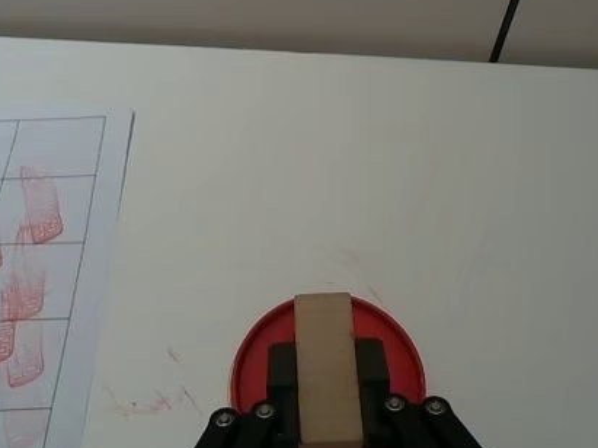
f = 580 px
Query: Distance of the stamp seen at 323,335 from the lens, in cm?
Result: About 16.9 centimetres
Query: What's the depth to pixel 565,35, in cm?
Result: About 27.5 centimetres
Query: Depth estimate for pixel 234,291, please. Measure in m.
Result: About 0.218 metres
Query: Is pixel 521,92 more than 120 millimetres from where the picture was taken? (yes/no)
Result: Yes
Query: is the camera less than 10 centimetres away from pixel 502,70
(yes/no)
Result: No
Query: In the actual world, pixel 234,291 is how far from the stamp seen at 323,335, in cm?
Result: About 5.9 centimetres
